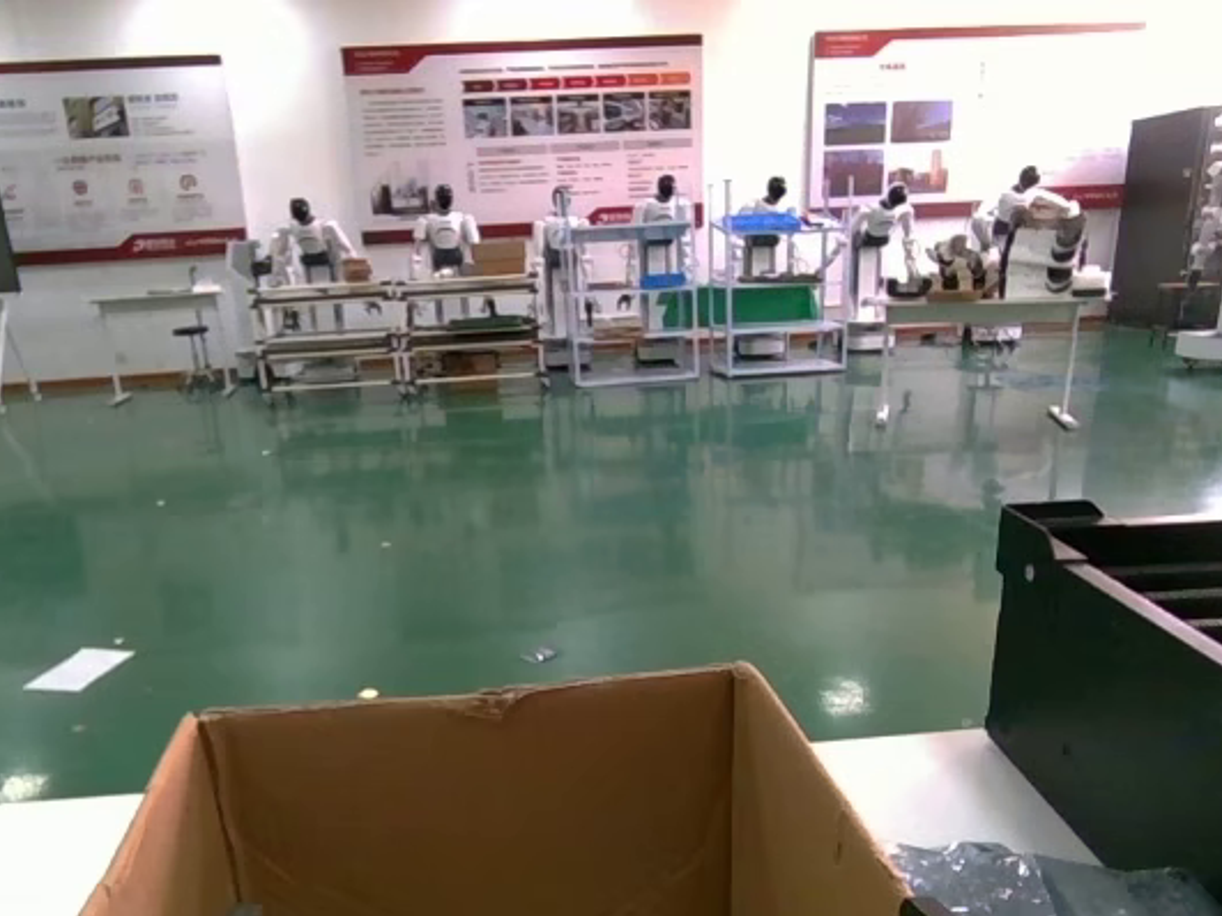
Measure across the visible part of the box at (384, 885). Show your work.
Real size ≈ 24.5 cm
Edge pixels: (99, 887), (897, 883)
Apparent size = √((897 − 99)² + (887 − 883)²) = 798 px
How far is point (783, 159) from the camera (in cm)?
638.5
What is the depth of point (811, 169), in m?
6.401
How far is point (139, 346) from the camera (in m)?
6.490
